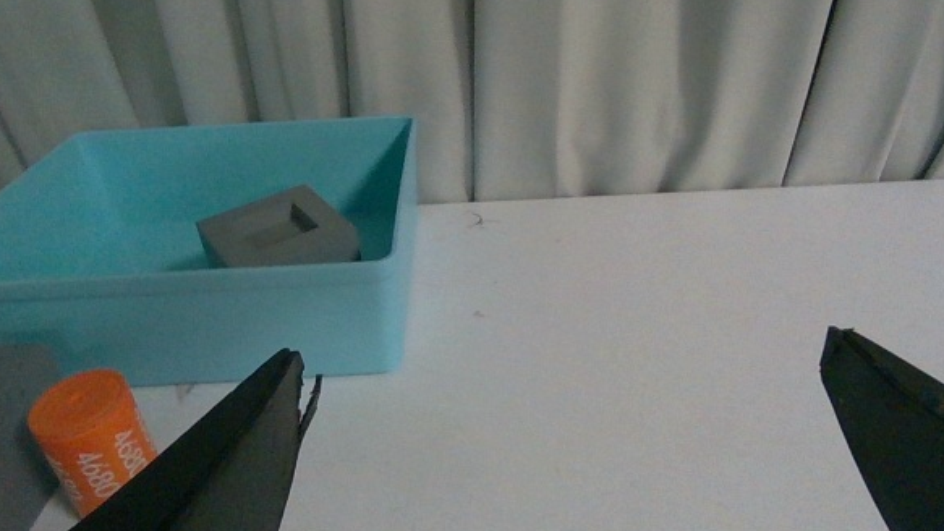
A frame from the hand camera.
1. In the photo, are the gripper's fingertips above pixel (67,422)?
Yes.
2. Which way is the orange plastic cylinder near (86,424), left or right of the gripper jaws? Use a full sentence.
With respect to the fingers, the orange plastic cylinder near (86,424) is located on the left.
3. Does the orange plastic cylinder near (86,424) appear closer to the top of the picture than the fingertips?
No.
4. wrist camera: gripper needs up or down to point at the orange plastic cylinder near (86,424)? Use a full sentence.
As shown by the wrist cam, the gripper reaches the orange plastic cylinder near (86,424) in aim by moving down.
